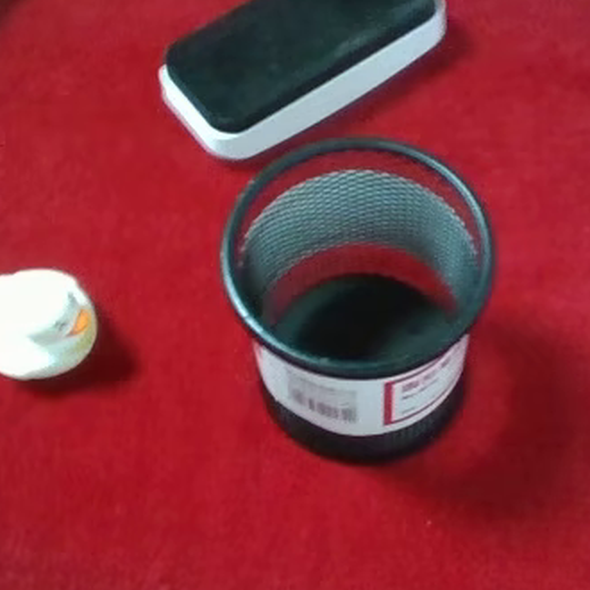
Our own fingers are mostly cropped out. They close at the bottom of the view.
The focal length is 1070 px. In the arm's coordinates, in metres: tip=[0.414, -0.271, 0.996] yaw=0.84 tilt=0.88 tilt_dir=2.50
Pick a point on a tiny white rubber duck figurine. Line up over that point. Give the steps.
Tiny white rubber duck figurine: at (27, 320)
Going straight down, the gripper lands: below the image
Offset right in the image ≈ -0.140 m
Offset up in the image ≈ 0.154 m
Image right, in the arm's axes = (cos(yaw), sin(yaw)) = (cos(0.84), sin(0.84)) = (0.667, 0.745)
Image up, in the arm's axes = (-sin(yaw), cos(yaw)) = (-0.745, 0.667)
Move = offset right × image right + offset up × image up = -0.140 × (0.667, 0.745) + 0.154 × (-0.745, 0.667) = (-0.208, -0.002) m
New position = tip + move = (0.414, -0.271) + (-0.208, -0.002) = (0.206, -0.273) m
Distance to move = √((-0.208)² + (-0.002)²) = 0.208 m
Lined up before the move (within 0.02 m)? 0.208 ≥ 0.02, so no
